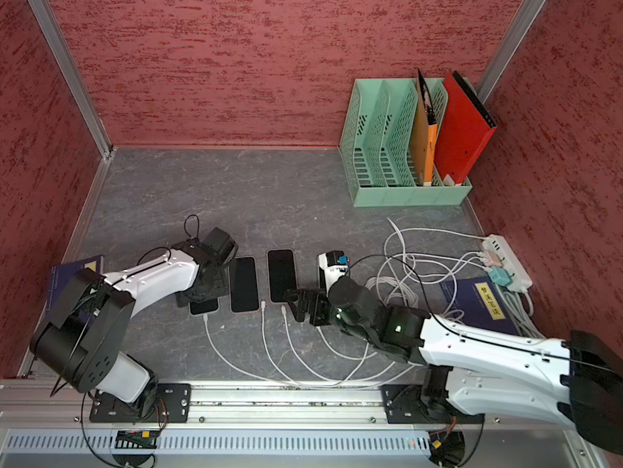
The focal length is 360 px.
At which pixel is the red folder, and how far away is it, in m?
(456, 151), 0.950 m
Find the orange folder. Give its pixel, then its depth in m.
(424, 159), 0.953 m
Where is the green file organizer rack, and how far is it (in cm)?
(371, 140), 118.1 cm
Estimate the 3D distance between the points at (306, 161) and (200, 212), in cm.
39.3
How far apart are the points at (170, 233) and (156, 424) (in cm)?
45.9
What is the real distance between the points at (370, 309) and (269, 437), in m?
0.36
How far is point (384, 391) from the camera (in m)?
0.77
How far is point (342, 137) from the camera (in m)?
1.20
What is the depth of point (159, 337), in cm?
84.3
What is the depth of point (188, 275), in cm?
62.5
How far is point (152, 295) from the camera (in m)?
0.54
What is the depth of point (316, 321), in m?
0.70
